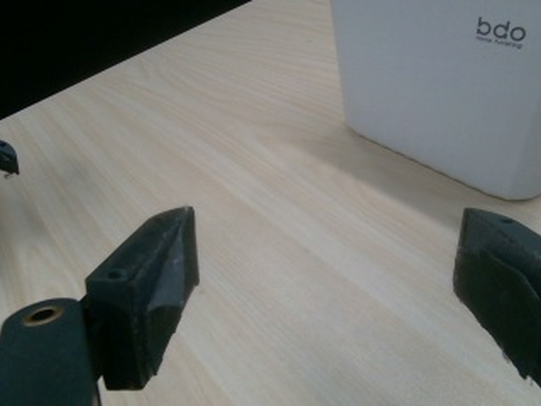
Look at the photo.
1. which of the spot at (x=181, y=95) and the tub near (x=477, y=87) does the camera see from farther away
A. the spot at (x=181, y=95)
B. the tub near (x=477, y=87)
A
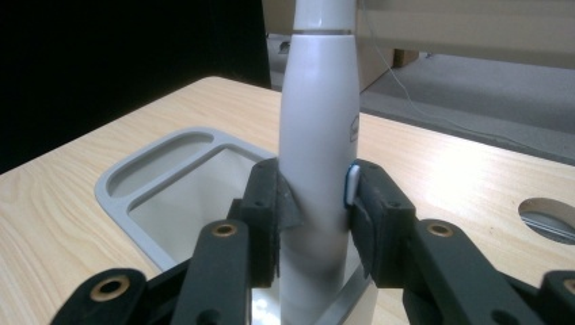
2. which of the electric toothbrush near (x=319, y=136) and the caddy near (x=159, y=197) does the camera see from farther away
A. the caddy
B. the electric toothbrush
A
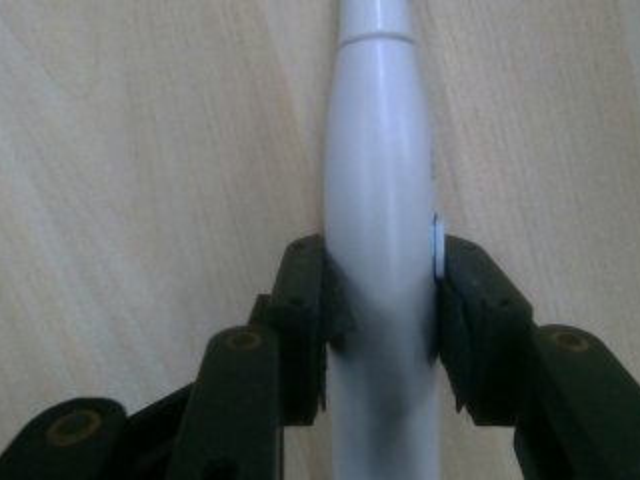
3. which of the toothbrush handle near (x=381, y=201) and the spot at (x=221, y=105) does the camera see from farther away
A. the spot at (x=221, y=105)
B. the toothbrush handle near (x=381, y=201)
A
